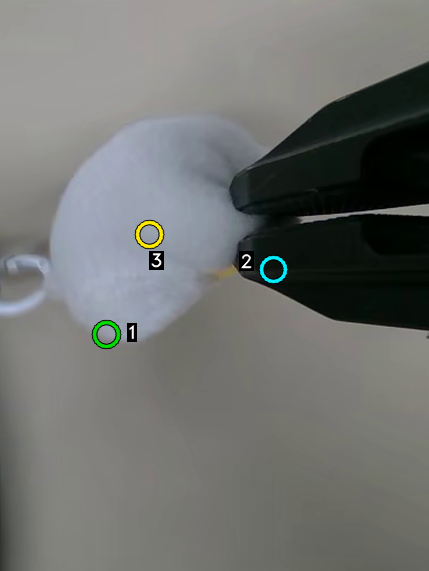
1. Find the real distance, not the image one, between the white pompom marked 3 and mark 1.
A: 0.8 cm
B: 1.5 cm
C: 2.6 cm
C: 2.6 cm
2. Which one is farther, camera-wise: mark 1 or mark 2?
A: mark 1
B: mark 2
A: mark 1
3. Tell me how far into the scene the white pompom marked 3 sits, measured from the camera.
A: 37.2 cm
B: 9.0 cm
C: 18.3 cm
B: 9.0 cm
